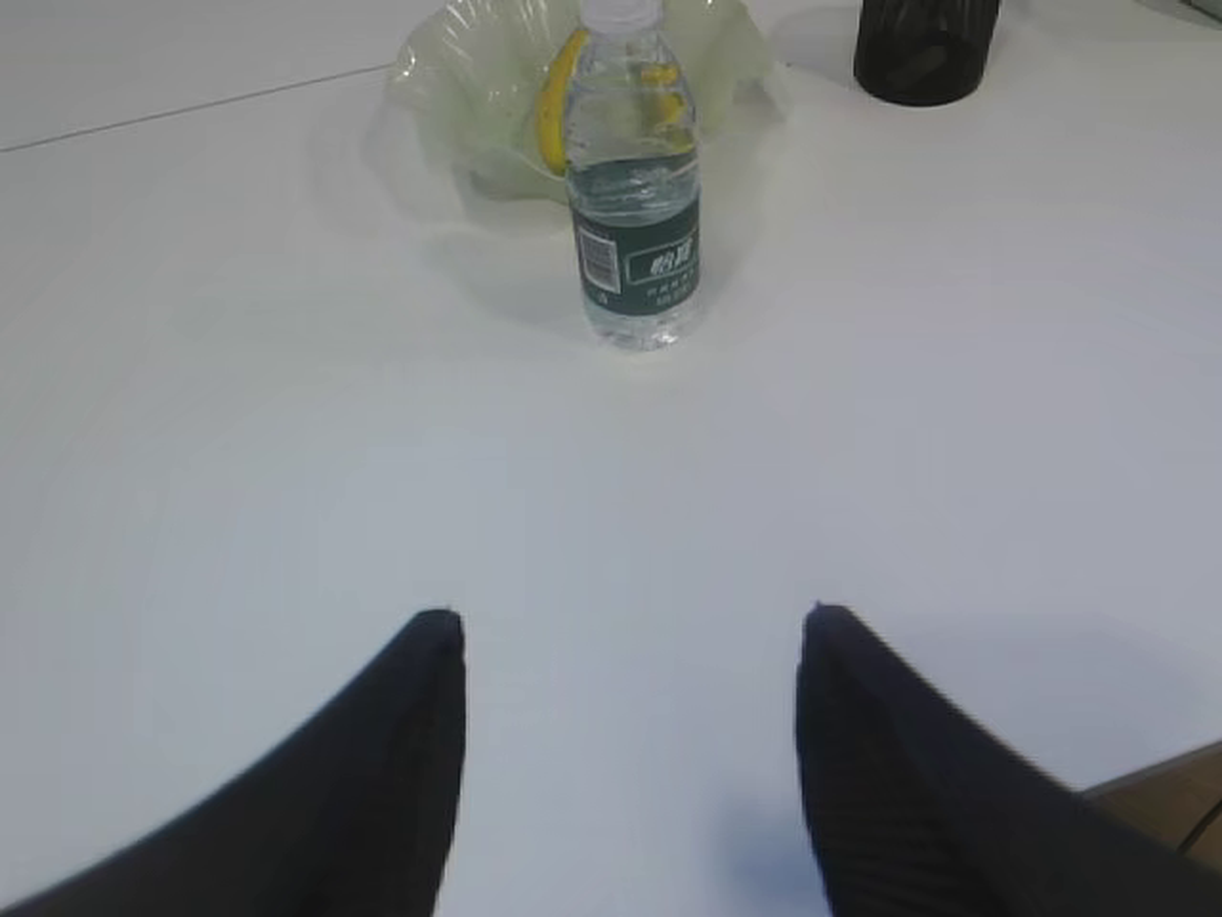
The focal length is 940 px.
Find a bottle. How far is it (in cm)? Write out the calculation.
Location: (631, 113)
Edge pixels: (567, 177), (697, 172)
Size in the image = √((697 − 567)² + (177 − 172)²) = 130 px
Real size ≈ 5.6 cm
Distance = focal length × real size / size in the image = 940 × 5.6 / 130 = 40.5 cm
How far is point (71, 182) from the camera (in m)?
0.598
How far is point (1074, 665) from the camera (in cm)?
34.9
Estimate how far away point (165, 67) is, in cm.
68.0
